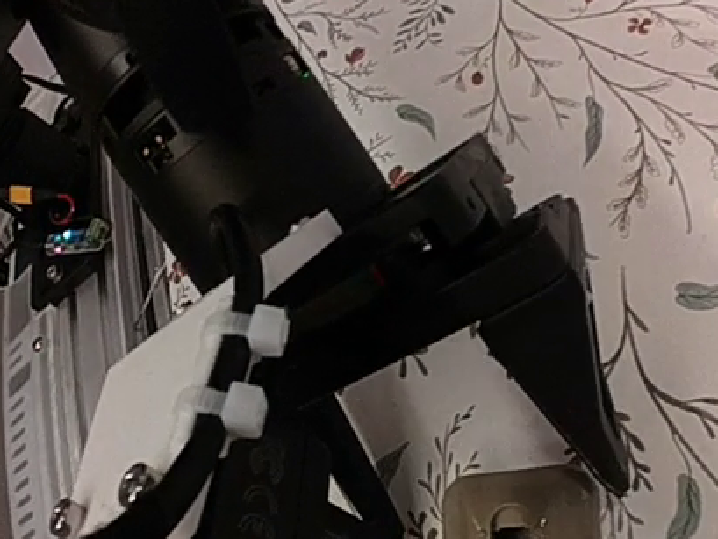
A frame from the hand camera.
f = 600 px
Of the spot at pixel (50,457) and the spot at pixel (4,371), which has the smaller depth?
The spot at pixel (50,457)
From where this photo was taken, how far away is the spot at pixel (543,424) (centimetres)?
18.8 cm
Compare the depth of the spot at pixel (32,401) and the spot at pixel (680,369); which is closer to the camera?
The spot at pixel (680,369)
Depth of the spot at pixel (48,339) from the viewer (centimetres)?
34.6 cm
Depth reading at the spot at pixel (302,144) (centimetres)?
13.0 cm
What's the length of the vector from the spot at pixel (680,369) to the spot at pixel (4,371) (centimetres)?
40.0 cm
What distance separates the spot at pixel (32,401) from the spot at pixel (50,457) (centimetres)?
4.6 cm
